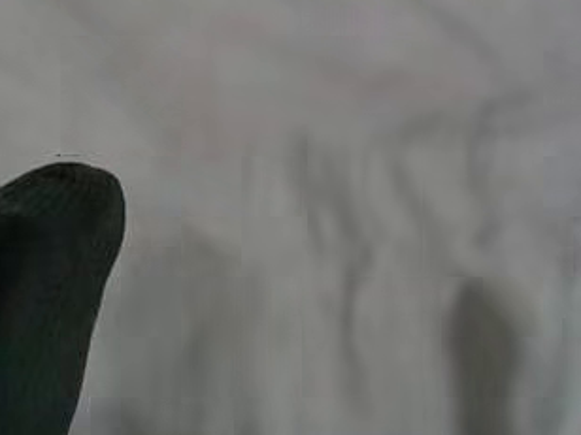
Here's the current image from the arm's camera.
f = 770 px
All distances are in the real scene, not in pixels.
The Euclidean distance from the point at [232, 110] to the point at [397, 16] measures 2.3 inches.
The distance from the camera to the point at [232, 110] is 7.9 inches.
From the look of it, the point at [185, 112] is 7.8 inches from the camera.
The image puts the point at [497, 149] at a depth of 7.9 inches.
